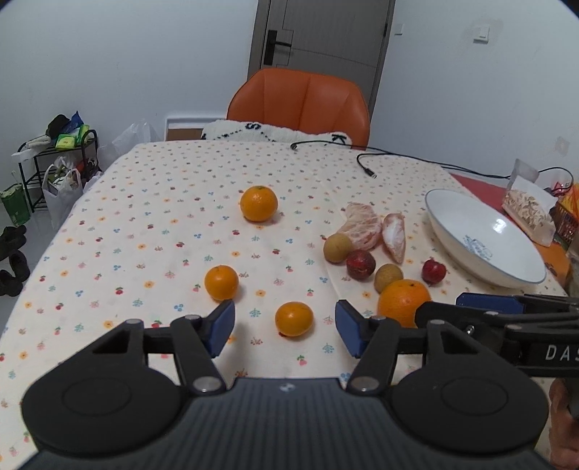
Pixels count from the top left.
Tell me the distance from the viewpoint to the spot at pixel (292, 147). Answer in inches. 20 inches.
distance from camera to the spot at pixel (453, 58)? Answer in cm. 90 centimeters.
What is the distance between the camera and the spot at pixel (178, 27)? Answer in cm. 111 centimeters.
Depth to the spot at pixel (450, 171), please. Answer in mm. 630 millimeters.
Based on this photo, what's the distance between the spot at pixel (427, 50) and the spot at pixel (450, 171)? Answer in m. 1.01 meters.
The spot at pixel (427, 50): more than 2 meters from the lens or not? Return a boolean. False
